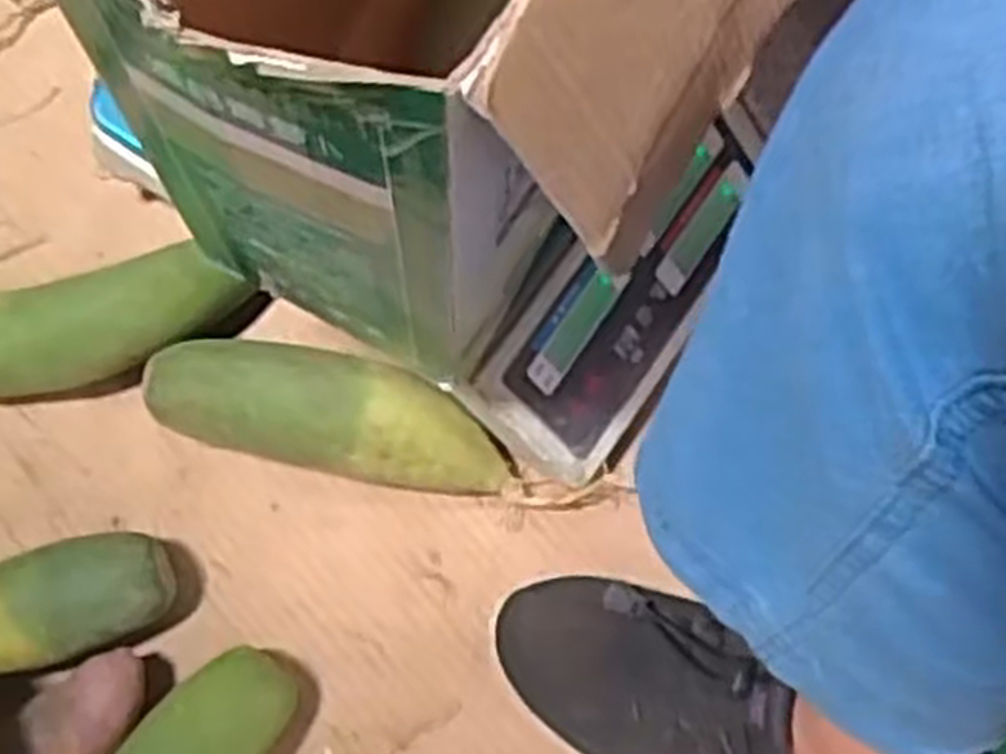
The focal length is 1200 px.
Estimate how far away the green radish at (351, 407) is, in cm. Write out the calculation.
Endpoints: (142, 377), (510, 462)
Real size ≈ 19.7 cm
Size in pixels = √((510 - 142)² + (462 - 377)²) = 378 px
Distance from the camera = focal length × real size / size in pixels = 1200 × 19.7 / 378 = 62.5 cm
